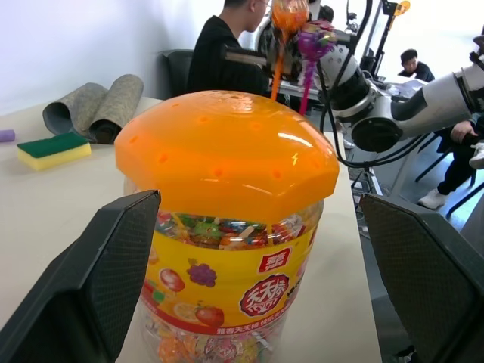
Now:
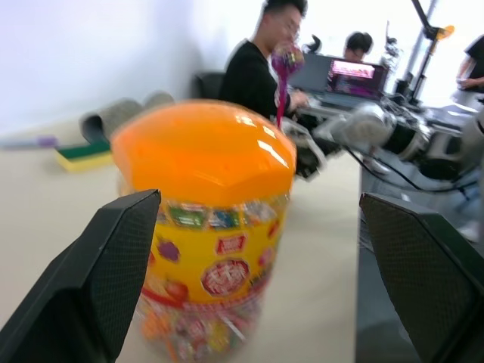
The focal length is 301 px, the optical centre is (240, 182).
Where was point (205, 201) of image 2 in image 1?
[253, 216]
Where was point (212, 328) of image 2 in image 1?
[243, 347]
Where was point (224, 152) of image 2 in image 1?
[268, 154]
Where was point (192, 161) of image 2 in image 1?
[233, 168]
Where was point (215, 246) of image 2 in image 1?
[259, 264]
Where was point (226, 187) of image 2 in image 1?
[277, 198]
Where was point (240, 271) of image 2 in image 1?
[280, 286]
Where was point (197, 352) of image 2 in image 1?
out of view
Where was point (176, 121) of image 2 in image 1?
[199, 117]
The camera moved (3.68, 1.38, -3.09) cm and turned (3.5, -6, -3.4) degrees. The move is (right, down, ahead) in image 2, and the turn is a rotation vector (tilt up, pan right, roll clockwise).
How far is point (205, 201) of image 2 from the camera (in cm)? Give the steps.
Match in image 1: (253, 216)
Lens distortion: small
With the camera's turn undone = (253, 216) rotated by (-3.5, 6, 3.4) degrees = (282, 237)
Disparity in x = 282 - 205 = 77 px
Pixels from centre = 282 - 240 = 42 px
Depth = (focal length × move right - pixels from centre × move ahead) / disparity = (301 × 3.68 - 42 × (-3.09)) / 77 = (1107.68 - (-129.78)) / 77 = 1237.46 / 77 = 16.1 cm
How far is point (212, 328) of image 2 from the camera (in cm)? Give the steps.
Match in image 1: (243, 347)
Lens distortion: small
With the camera's turn undone = (243, 347) rotated by (-3.5, 6, 3.4) degrees = (265, 374)
Disparity in x = 265 - 212 = 53 px
Pixels from centre = 265 - 240 = 25 px
Depth = (focal length × move right - pixels from centre × move ahead) / disparity = (301 × 3.68 - 25 × (-3.09)) / 53 = (1107.68 - (-77.25)) / 53 = 1184.93 / 53 = 22.4 cm
